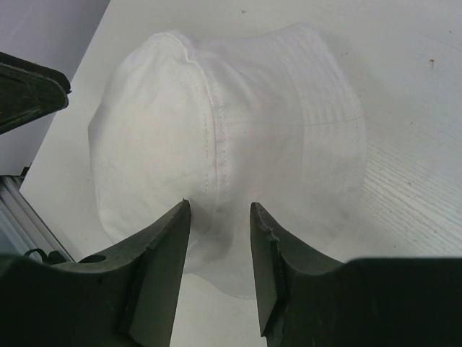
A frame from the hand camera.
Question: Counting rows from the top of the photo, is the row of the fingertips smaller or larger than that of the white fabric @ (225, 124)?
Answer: Larger

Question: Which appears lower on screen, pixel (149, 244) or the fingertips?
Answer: Pixel (149, 244)

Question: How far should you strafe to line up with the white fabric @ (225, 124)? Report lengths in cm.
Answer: Right 0.3 centimeters

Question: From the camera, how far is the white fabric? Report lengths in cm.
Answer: Approx. 15.1 centimeters

